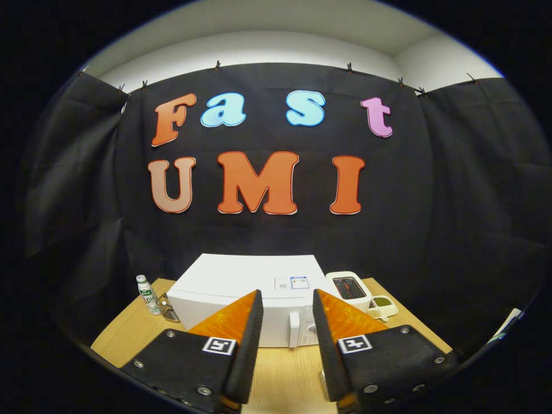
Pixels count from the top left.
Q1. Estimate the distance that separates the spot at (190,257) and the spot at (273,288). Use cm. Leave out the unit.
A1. 64

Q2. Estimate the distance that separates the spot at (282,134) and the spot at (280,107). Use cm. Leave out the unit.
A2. 16

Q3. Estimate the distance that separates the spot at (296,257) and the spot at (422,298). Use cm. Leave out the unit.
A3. 94

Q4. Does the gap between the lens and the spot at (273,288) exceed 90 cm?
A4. No

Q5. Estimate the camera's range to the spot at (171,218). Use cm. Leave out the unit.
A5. 84

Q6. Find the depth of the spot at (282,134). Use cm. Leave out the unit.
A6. 77

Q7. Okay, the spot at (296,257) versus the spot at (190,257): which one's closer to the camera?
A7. spot at (296,257)

